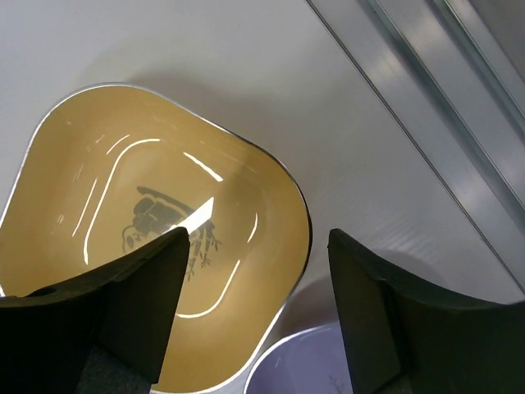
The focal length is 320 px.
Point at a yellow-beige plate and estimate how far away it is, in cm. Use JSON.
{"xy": [123, 166], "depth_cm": 18.4}
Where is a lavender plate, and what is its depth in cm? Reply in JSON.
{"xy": [305, 363], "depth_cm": 20.0}
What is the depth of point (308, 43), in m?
0.172
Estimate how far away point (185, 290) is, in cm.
19.5
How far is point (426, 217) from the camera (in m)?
0.185
